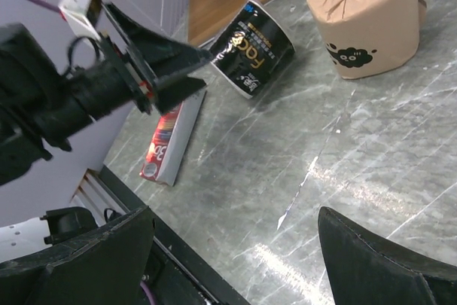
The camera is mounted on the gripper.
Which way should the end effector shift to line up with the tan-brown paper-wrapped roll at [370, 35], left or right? right
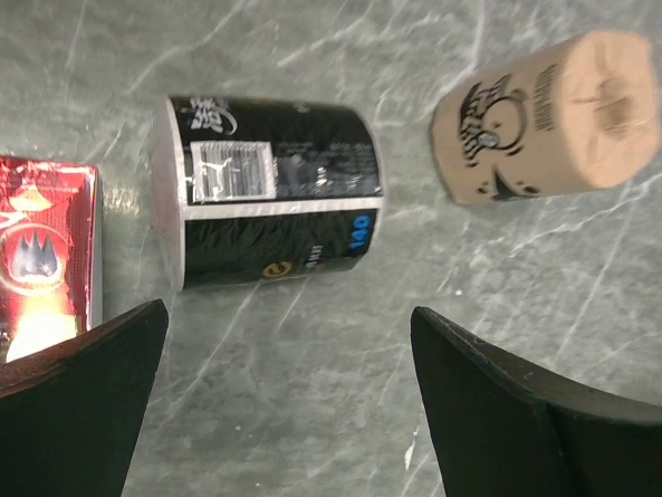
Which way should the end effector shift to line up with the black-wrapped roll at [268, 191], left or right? left
